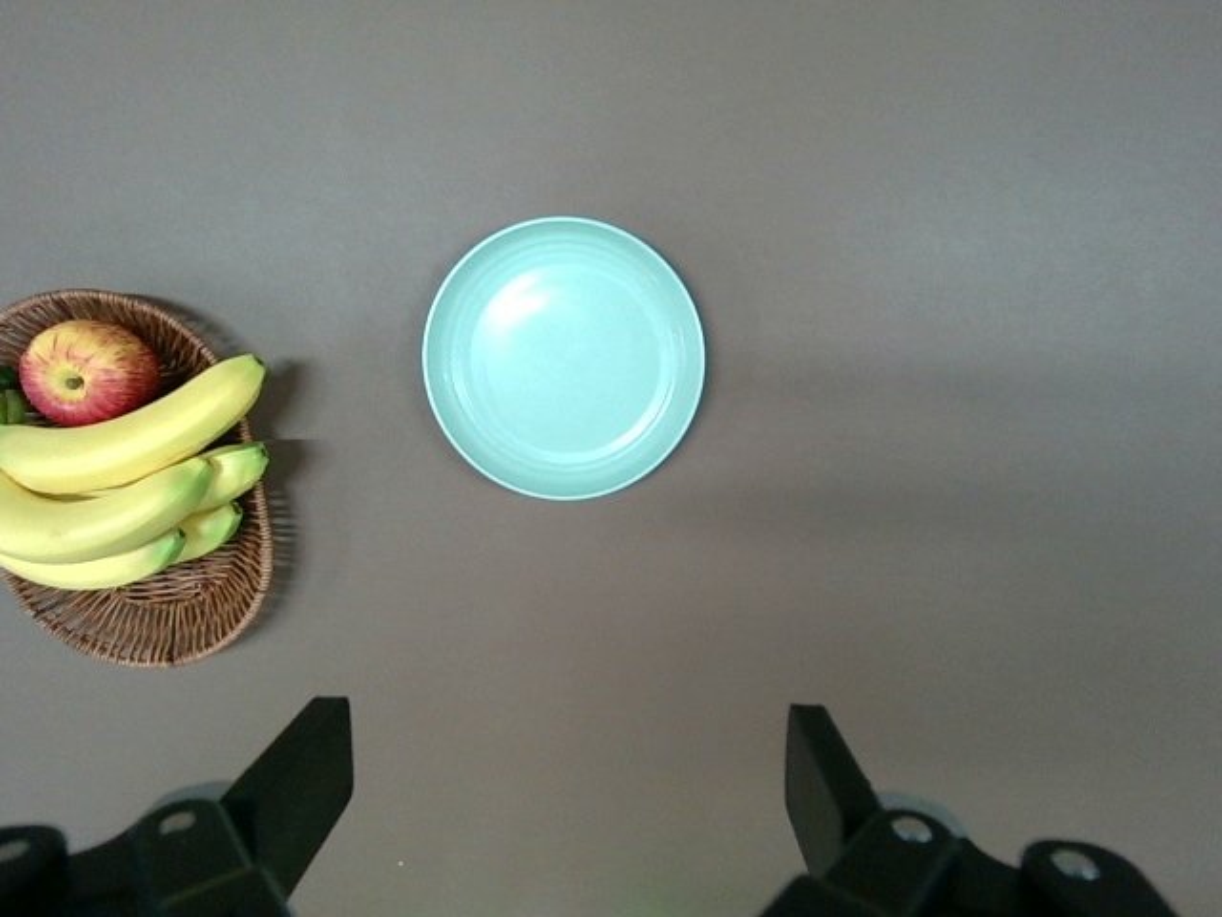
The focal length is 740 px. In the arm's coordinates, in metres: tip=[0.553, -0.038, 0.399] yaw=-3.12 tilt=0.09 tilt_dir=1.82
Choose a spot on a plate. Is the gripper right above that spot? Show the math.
Plate: at (562, 333)
Spot straight below the gripper: (591, 456)
Error right in the picture: about -0.019 m
Error up in the picture: about 0.090 m
Picture right, in the arm's axes = (cos(yaw), sin(yaw)) = (cos(-3.12), sin(-3.12)) = (-1.000, -0.022)
Picture up, in the arm's axes = (-sin(yaw), cos(yaw)) = (0.022, -1.000)
Move = error right * picture right + error up * picture up = -0.019 * (-1.000, -0.022) + 0.090 * (0.022, -1.000) = (0.021, -0.090) m
Goal = tip + move = (0.553, -0.038) + (0.021, -0.090) = (0.574, -0.128) m
Distance to move = sqrt(0.021^2 + (-0.090)^2) = 0.092 m
Lined up (within 0.02 m)? 0.092 >= 0.02, so no
